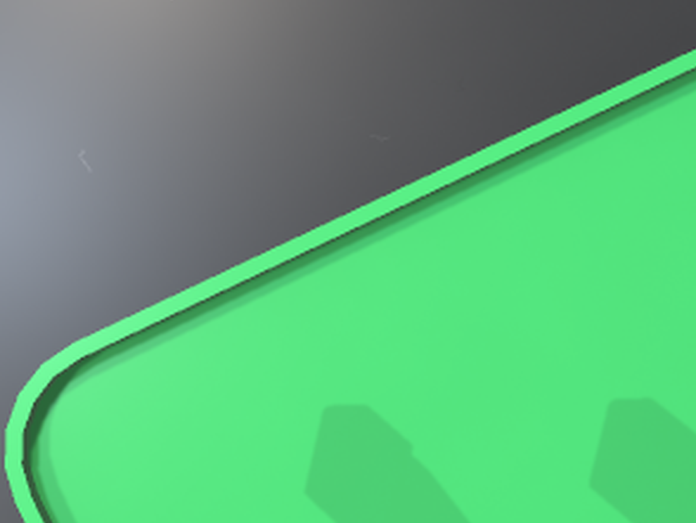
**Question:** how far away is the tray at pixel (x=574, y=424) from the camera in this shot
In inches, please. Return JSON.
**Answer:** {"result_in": 9.7}

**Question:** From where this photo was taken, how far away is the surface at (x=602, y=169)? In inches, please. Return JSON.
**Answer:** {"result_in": 9.9}

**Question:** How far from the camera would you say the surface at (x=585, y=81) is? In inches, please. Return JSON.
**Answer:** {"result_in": 10.1}

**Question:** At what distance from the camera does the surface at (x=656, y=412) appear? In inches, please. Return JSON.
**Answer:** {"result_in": 9.8}

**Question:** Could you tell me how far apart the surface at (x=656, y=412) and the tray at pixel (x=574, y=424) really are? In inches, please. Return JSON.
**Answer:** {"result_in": 0.7}

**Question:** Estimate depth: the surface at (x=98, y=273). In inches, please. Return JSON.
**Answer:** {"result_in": 9.5}

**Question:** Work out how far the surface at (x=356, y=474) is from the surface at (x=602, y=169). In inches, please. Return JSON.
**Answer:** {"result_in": 3.2}

